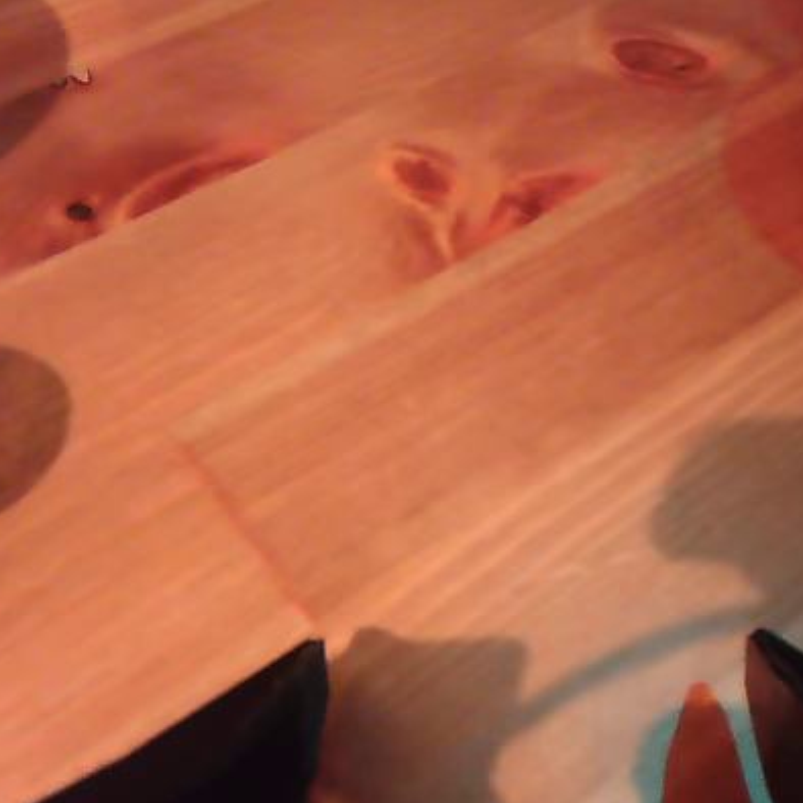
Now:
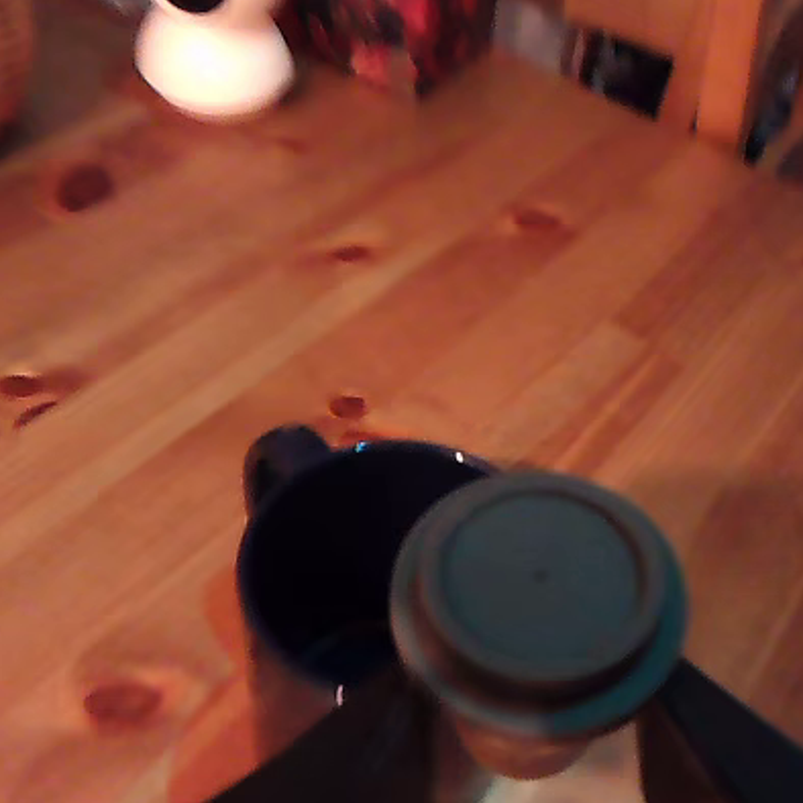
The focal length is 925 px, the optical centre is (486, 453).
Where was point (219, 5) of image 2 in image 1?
out of view
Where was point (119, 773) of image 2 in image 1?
[659, 123]
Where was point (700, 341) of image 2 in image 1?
out of view
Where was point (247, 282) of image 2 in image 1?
out of view
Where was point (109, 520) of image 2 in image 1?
out of view
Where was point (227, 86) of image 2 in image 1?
out of view
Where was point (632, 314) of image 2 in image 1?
out of view
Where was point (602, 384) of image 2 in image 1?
out of view
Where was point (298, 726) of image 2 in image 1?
on the gripper
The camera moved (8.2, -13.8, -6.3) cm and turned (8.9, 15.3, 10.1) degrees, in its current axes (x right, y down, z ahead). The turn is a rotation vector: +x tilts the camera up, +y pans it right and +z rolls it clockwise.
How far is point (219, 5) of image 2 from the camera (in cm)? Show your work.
Same point in image 1: out of view, so can't triangulate
Estimated depth: about 48.5 cm
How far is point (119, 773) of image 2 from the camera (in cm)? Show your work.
Same point in image 1: (659, 123)
Lens distortion: small
Without the rotation = (659, 123) rotated by (-8.9, -15.3, -10.1) degrees = (363, 277)
Parallax in y = 277 - 773 = -496 px
Pixels from centre = 277 - 453 = -176 px
Depth = (focal length * move down - pixels from centre * move ahead) / parallax = (925 * (-13.8) - (-176) * (-6.3)) / (-496) = (-12765 - 1108.8) / (-496) = -13873.8 / (-496) = 28.0 cm
